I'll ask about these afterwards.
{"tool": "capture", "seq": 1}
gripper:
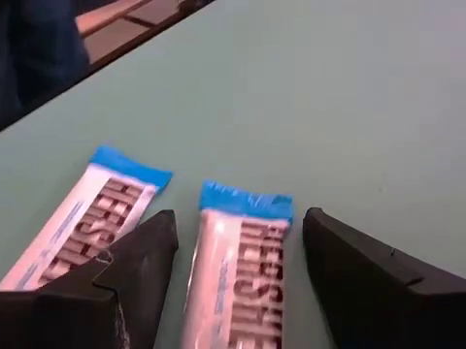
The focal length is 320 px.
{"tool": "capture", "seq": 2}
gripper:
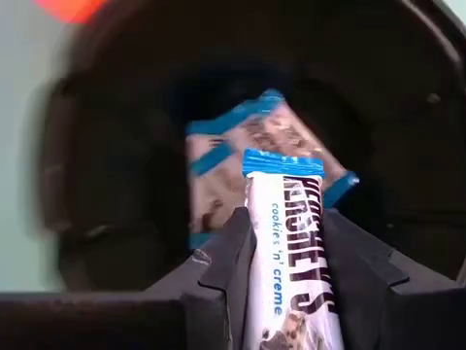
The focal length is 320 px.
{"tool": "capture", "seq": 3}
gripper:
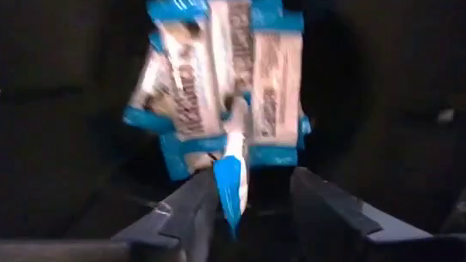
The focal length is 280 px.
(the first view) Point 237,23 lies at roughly 20 centimetres from the camera.
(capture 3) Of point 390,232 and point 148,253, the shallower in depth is point 148,253.
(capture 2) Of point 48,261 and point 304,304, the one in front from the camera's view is point 304,304.
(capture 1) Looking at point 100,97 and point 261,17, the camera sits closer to point 100,97.
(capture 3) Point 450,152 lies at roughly 10 centimetres from the camera.
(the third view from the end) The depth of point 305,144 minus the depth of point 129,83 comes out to -3 centimetres.
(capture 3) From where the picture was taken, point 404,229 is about 6 centimetres away.
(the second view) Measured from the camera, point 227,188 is 22 centimetres away.
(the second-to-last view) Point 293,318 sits 8 centimetres from the camera.
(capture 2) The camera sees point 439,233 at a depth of 15 centimetres.
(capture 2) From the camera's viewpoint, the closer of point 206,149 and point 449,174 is point 449,174.
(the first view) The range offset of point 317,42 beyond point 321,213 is 8 centimetres.
